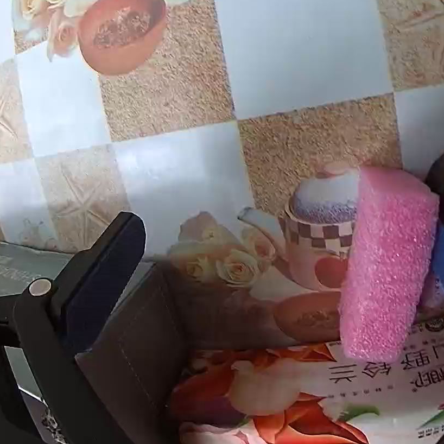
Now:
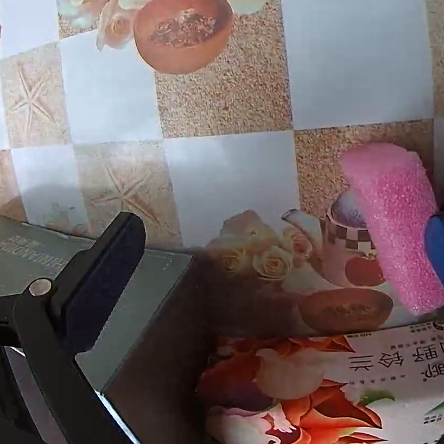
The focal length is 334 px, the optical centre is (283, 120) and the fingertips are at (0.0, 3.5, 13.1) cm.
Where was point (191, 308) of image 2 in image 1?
[162, 318]
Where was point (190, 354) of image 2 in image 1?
[162, 368]
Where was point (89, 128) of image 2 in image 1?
[47, 140]
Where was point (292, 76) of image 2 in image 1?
[227, 63]
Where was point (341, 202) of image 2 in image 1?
[300, 196]
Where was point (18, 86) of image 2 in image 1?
out of view
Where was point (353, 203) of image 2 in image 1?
[313, 196]
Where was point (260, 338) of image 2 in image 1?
[237, 350]
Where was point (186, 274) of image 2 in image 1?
[148, 283]
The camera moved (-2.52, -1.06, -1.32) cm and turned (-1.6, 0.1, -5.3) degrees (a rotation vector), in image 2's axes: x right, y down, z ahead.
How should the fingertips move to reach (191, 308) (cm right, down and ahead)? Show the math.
Match in image 1: (162, 318)
Lens distortion: too large to triangulate
Depth ≈ 15.3 cm
Right of the camera ≈ -4.9 cm
Down from the camera ≈ 10.0 cm
Offset = (right, down, depth) − fingertips = (-4.9, 10.0, 15.3) − (0.0, 3.5, 13.1) = (-4.9, 6.5, 2.2) cm
If I closed now, would that point be between the fingertips? no
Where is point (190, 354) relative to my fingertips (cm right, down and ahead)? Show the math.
Match in image 1: (162, 368)
Lens distortion: too large to triangulate
Depth ≈ 14.1 cm
Right of the camera ≈ -5.0 cm
Down from the camera ≈ 12.5 cm
Offset = (right, down, depth) − fingertips = (-5.0, 12.5, 14.1) − (0.0, 3.5, 13.1) = (-5.0, 9.0, 1.0) cm
If I closed now, would that point be between the fingertips? no
